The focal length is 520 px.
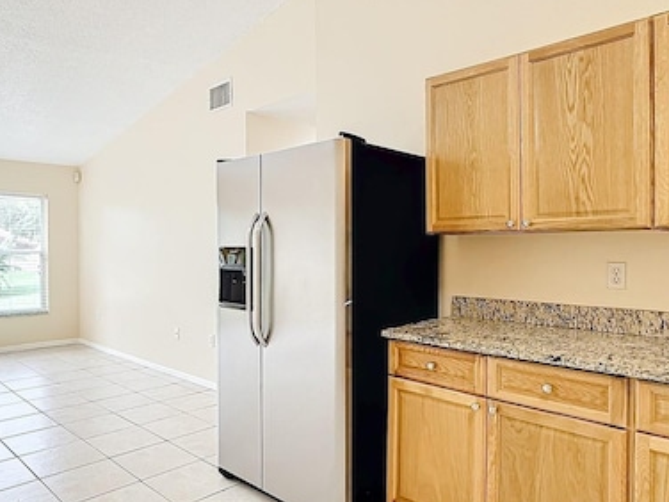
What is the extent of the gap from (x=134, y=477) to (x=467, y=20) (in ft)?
10.1

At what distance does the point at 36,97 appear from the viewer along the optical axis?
14.7 feet

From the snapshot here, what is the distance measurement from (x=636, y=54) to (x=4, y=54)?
4083 millimetres

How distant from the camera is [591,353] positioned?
1.92m

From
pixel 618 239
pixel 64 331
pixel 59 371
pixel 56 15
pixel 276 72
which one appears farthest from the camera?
pixel 64 331

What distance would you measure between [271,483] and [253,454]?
0.17 metres

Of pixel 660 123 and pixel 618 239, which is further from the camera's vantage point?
pixel 618 239

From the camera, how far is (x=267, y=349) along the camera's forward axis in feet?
8.58

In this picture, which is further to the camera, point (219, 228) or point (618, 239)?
point (219, 228)

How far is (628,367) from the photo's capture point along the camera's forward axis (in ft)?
5.79

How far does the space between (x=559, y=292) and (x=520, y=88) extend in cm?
92

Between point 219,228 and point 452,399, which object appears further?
point 219,228

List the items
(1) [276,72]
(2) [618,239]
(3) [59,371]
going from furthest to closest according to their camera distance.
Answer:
(3) [59,371] > (1) [276,72] > (2) [618,239]

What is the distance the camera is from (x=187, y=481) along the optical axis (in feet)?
9.40

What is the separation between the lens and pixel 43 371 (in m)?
5.20

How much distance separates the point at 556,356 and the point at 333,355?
2.88ft

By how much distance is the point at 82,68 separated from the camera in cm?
414

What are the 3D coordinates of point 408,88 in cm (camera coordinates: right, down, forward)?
(40, -92, 296)

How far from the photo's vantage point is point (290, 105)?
405 centimetres

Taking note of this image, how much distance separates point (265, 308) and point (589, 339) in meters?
1.41

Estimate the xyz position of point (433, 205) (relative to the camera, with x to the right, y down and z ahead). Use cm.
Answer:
(46, -22, 254)

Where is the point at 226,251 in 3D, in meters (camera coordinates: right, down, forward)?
(-0.61, 0.00, 2.84)

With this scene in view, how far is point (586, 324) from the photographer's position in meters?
2.38
